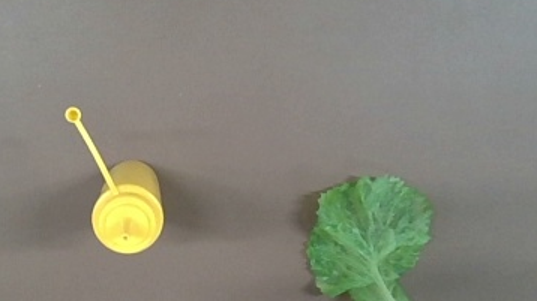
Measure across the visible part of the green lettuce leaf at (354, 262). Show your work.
Physical span ≈ 9.8 cm
Edge pixels: (310, 260), (413, 265)
Apparent span = √((413 − 310)² + (265 − 260)²) = 103 px
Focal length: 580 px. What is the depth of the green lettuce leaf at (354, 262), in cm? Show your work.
Distance from the camera = focal length × physical span / apparent span = 580 × 9.8 / 103 = 55.2 cm
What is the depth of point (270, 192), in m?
0.531
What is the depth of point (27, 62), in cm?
50.0
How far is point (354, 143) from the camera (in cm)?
52.3
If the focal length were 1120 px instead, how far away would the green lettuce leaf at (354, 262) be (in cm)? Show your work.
Distance from the camera = focal length × physical span / apparent span = 1120 × 9.8 / 103 = 106.6 cm
